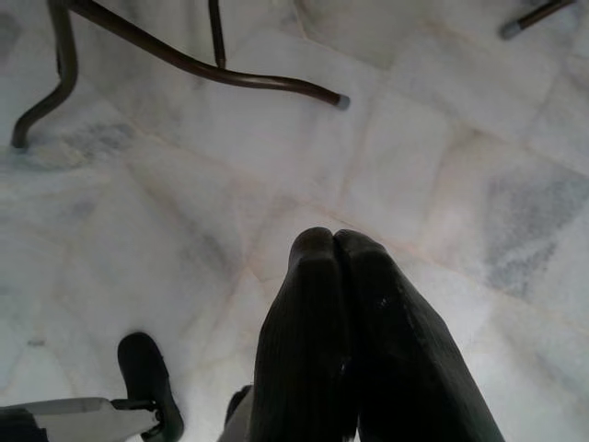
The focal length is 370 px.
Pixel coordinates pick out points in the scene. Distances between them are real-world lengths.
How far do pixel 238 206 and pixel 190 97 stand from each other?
0.24m

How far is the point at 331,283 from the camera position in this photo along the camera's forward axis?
0.216 ft

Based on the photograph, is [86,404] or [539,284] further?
[539,284]

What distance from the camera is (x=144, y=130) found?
703mm

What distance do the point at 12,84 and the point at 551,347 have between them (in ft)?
3.68

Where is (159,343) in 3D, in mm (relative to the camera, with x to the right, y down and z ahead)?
(-233, 215, 638)

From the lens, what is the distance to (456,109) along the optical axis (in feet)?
2.20

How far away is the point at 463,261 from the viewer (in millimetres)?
634

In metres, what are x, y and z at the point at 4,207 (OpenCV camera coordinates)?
(-0.549, -0.021, 0.697)

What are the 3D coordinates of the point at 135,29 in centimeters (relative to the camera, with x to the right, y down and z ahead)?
(-19.5, -23.2, 45.2)

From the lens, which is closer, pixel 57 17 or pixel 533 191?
pixel 57 17

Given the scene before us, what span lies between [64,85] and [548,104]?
80.8 cm

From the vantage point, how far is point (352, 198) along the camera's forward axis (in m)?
0.66

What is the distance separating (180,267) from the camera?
655mm

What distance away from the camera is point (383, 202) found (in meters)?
0.65

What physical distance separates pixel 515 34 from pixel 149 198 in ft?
2.45

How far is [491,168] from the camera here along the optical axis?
65.2 cm

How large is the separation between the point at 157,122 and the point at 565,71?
2.486 ft

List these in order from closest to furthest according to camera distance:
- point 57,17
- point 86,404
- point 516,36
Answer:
1. point 57,17
2. point 86,404
3. point 516,36

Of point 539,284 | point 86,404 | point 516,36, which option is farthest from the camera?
point 516,36

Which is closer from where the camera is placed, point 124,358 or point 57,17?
point 57,17

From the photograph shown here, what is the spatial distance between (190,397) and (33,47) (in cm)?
77.2

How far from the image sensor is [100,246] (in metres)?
0.67
